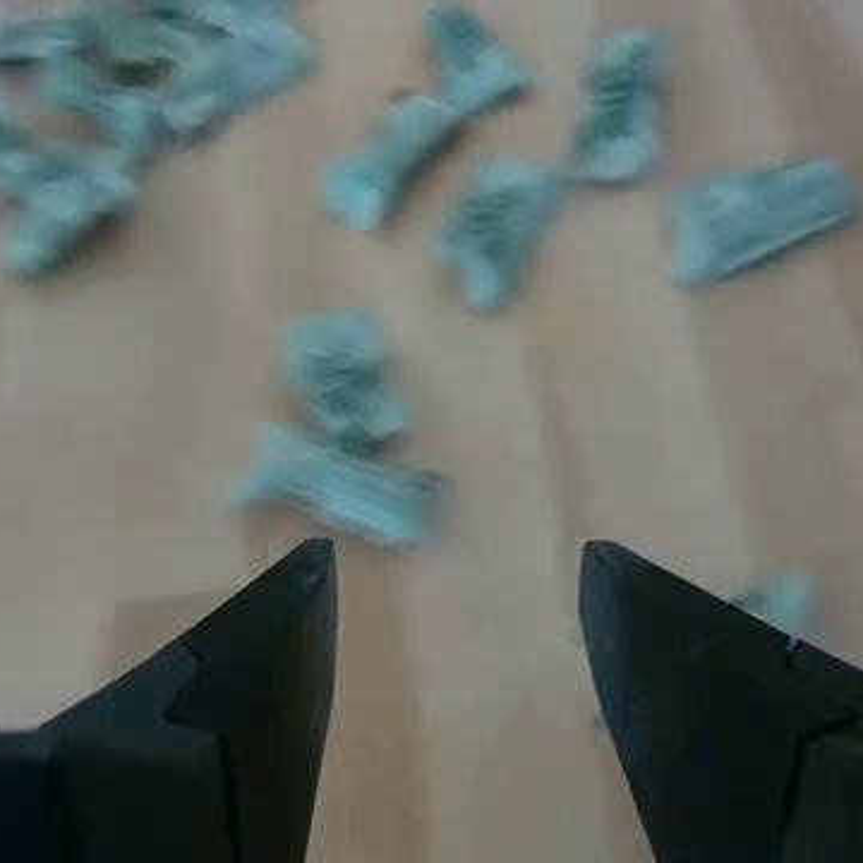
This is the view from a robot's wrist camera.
To fit around the stray sachet at x=753, y=212, the fingers should spread 3 cm.
In camera coordinates, the stray sachet at x=753, y=212 has a depth of 23 cm.
